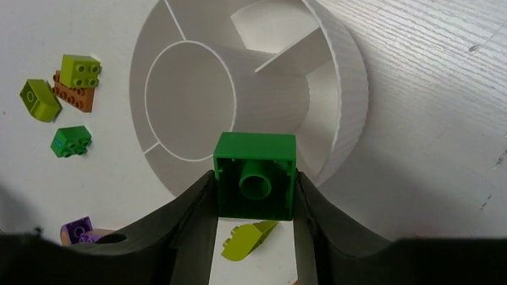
### To line up with the round white plastic dish at column 238, row 52, should the gripper slide right or left?
a) right b) left
b)

### Would advancing the gripper 5 inches along its pointing direction leave the fingertips short of the point level with the round white plastic dish at column 238, row 52?
a) Yes b) No
b)

### Regarding the picture, is the round white plastic dish at column 238, row 52 down or up from the green brick at column 255, row 164?
a) up b) down
a)

